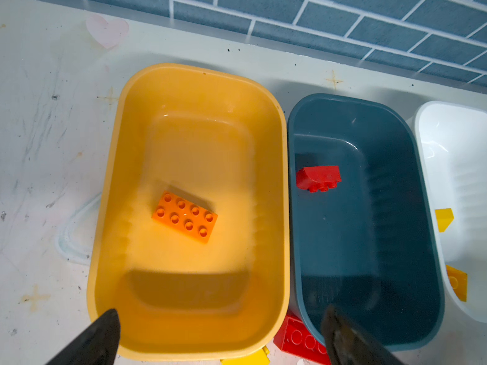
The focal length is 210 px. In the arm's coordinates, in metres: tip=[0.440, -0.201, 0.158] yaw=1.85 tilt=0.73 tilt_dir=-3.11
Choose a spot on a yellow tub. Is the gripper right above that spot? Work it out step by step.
Yellow tub: at (198, 298)
Going straight down, the gripper lands at: (191, 277)
Offset right in the image: about 0.008 m
Offset up in the image: about -0.021 m
Image right, in the arm's axes = (cos(yaw), sin(yaw)) = (cos(1.85), sin(1.85)) = (-0.276, 0.961)
Image up, in the arm's axes = (-sin(yaw), cos(yaw)) = (-0.961, -0.276)
Move = offset right * image right + offset up * image up = 0.008 * (-0.276, 0.961) + (-0.021) * (-0.961, -0.276) = (0.018, 0.013) m
Target = tip + move = (0.440, -0.201) + (0.018, 0.013) = (0.458, -0.188) m
Distance to move = sqrt(0.018^2 + 0.013^2) = 0.022 m
Lined up (within 0.02 m)? 0.022 >= 0.02, so no
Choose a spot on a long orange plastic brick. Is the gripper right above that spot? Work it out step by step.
Long orange plastic brick: at (177, 213)
Going straight down, the gripper lands at: (191, 277)
Offset right in the image: about -0.018 m
Offset up in the image: about 0.062 m
Image right, in the arm's axes = (cos(yaw), sin(yaw)) = (cos(1.85), sin(1.85)) = (-0.276, 0.961)
Image up, in the arm's axes = (-sin(yaw), cos(yaw)) = (-0.961, -0.276)
Move = offset right * image right + offset up * image up = -0.018 * (-0.276, 0.961) + 0.062 * (-0.961, -0.276) = (-0.055, -0.034) m
Target = tip + move = (0.440, -0.201) + (-0.055, -0.034) = (0.385, -0.235) m
Distance to move = sqrt((-0.055)^2 + (-0.034)^2) = 0.065 m
Lined up (within 0.02 m)? 0.065 >= 0.02, so no
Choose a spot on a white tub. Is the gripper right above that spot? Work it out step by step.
White tub: at (460, 152)
Going straight down, the gripper lands at: (191, 277)
Offset right in the image: about 0.395 m
Offset up in the image: about 0.155 m
Image right, in the arm's axes = (cos(yaw), sin(yaw)) = (cos(1.85), sin(1.85)) = (-0.276, 0.961)
Image up, in the arm's axes = (-sin(yaw), cos(yaw)) = (-0.961, -0.276)
Move = offset right * image right + offset up * image up = 0.395 * (-0.276, 0.961) + 0.155 * (-0.961, -0.276) = (-0.258, 0.337) m
Target = tip + move = (0.440, -0.201) + (-0.258, 0.337) = (0.182, 0.136) m
Distance to move = sqrt((-0.258)^2 + 0.337^2) = 0.424 m
Lined up (within 0.02 m)? 0.424 >= 0.02, so no
